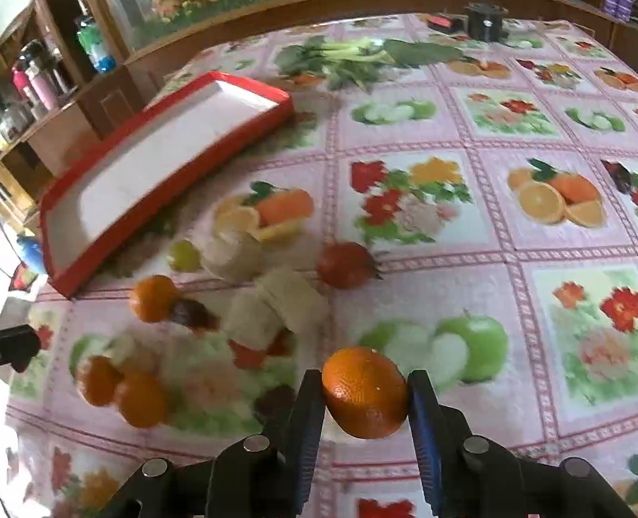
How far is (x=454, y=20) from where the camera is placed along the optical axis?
43.5cm

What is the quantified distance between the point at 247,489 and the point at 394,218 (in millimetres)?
202

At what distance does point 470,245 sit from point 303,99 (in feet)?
0.88

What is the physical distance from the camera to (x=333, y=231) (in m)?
0.24

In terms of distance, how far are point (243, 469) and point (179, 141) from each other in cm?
38.0

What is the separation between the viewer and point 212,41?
1.08m

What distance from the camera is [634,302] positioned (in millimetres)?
153

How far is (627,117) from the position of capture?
259 millimetres

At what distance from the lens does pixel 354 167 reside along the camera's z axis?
273 millimetres

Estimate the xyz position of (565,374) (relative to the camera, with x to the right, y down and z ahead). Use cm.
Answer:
(13.6, 6.2, 14.5)

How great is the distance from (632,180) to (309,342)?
0.32m

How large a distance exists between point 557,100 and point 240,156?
0.36m

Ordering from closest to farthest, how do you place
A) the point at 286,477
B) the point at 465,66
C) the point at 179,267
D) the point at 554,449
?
the point at 286,477 < the point at 554,449 < the point at 179,267 < the point at 465,66

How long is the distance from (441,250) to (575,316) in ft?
0.32

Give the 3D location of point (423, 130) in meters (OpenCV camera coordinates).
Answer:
(0.093, -0.120, 0.287)

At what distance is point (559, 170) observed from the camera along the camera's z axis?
23.2 cm

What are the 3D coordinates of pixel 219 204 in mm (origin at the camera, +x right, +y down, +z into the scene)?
(-87, -48, 285)

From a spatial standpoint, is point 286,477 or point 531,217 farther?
point 531,217

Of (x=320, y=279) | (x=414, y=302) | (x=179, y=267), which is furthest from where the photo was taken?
(x=179, y=267)

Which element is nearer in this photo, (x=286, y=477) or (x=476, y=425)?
(x=286, y=477)

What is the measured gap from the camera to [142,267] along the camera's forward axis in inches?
10.44

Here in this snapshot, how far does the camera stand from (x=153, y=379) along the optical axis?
0.18 meters

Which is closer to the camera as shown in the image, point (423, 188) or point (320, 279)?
point (320, 279)
